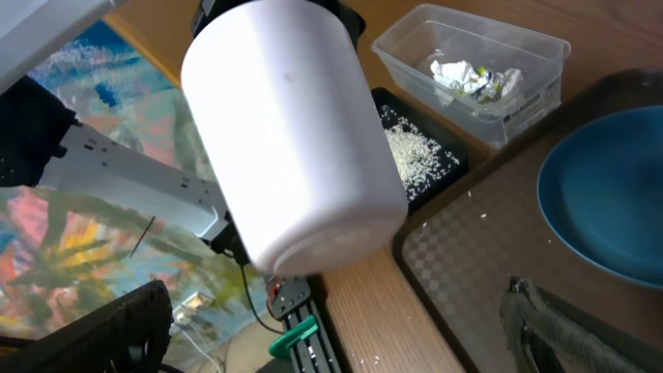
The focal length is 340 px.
**Please verify whether the lens is less than 20 cm from the spot at pixel (620, 201). True or false?**
false

**So how far away from us is the spot at pixel (202, 246) in this picture (cm)?**
127.6 cm

**Which has the lower depth value, the spot at pixel (202, 325) or the spot at pixel (540, 312)?**
the spot at pixel (540, 312)

**How far off is the spot at pixel (483, 310) from whoever took this picture (cm)?**
37.4 cm

